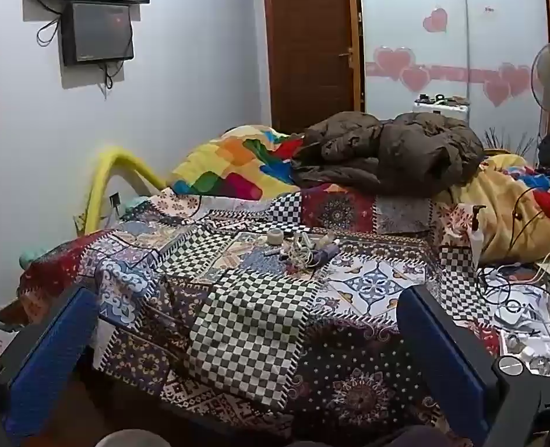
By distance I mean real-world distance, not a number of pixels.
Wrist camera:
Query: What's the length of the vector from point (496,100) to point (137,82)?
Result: about 2.39 metres
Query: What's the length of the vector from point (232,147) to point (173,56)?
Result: about 1.11 metres
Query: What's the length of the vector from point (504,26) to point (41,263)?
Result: about 2.87 metres
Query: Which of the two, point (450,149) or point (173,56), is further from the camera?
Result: point (173,56)
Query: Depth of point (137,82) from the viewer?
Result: about 1.73 metres
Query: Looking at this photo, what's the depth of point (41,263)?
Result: about 0.72 metres
